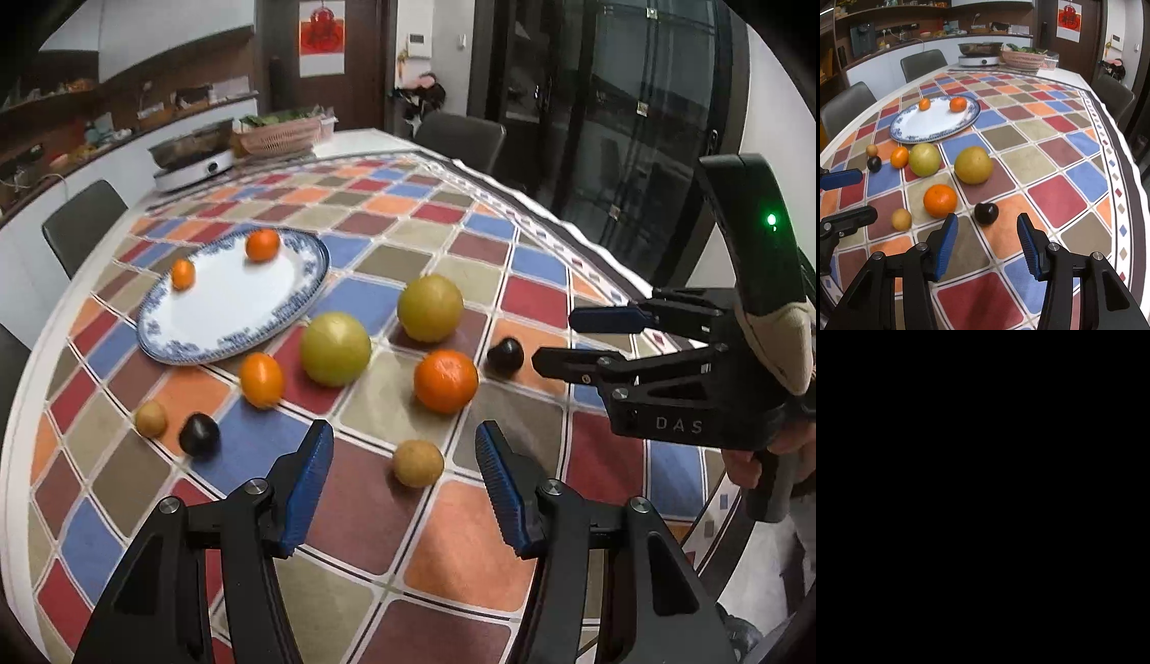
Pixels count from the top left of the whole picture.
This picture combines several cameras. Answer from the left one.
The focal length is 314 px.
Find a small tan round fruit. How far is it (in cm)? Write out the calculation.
Pixel: (418, 464)
Endpoints: (392, 464), (444, 464)
Size in pixels = 444 - 392 = 52 px
Physical size ~ 2.8 cm
Distance = focal length * physical size / size in pixels = 314 * 2.8 / 52 = 16.9 cm
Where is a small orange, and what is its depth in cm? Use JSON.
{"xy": [261, 381], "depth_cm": 18.1}
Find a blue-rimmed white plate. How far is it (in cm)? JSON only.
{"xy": [153, 327], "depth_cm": 23.2}
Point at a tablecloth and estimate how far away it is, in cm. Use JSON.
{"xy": [388, 511], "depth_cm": 15.5}
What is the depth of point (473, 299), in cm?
28.2
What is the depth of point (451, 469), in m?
0.17
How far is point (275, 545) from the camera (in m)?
0.06
